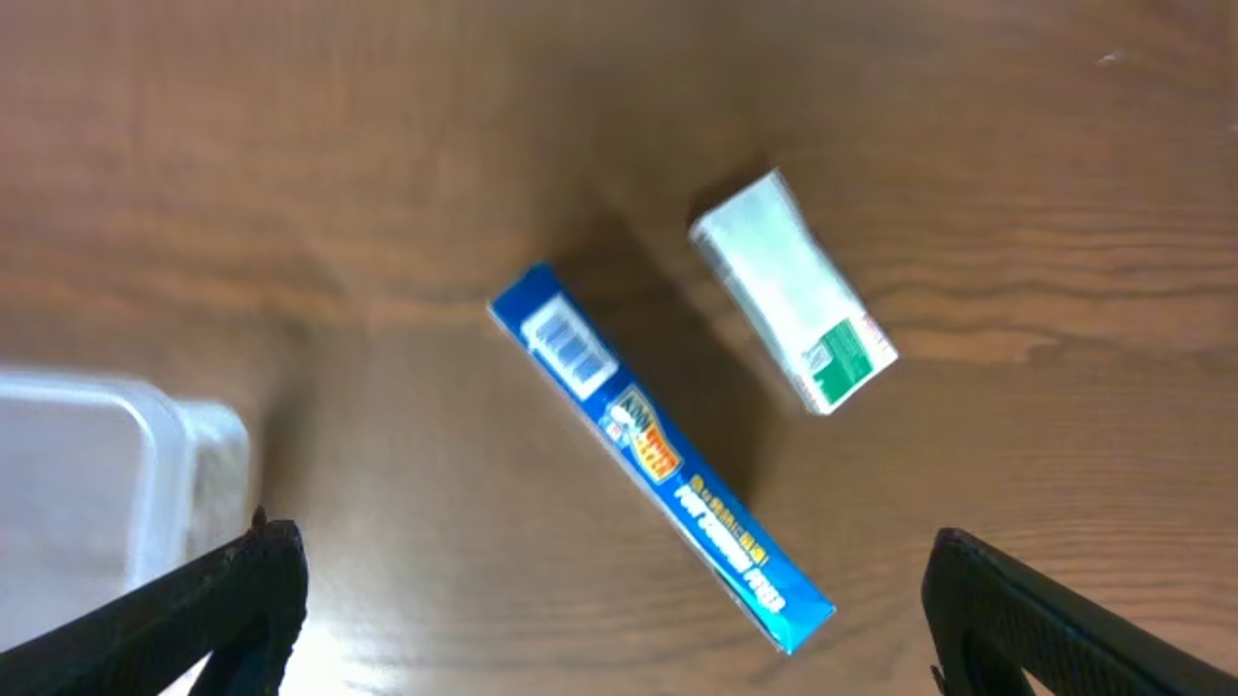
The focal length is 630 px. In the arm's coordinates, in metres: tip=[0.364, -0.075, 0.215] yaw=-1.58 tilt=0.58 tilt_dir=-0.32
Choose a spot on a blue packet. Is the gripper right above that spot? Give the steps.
Blue packet: pixel (534, 310)
Where the gripper would land: (525, 468)
Offset right in the image ≈ -0.005 m
Offset up in the image ≈ 0.062 m
Image right, in the arm's axes = (cos(yaw), sin(yaw)) = (cos(-1.58), sin(-1.58)) = (-0.009, -1.000)
Image up, in the arm's axes = (-sin(yaw), cos(yaw)) = (1.000, -0.009)
Move = offset right · image right + offset up · image up = -0.005 · (-0.009, -1.000) + 0.062 · (1.000, -0.009) = (0.062, 0.004) m
New position = tip + move = (0.364, -0.075) + (0.062, 0.004) = (0.426, -0.071) m
Distance to move = √(0.062² + 0.004²) = 0.062 m
Lined up (within 0.02 m)? 0.062 ≥ 0.02, so no
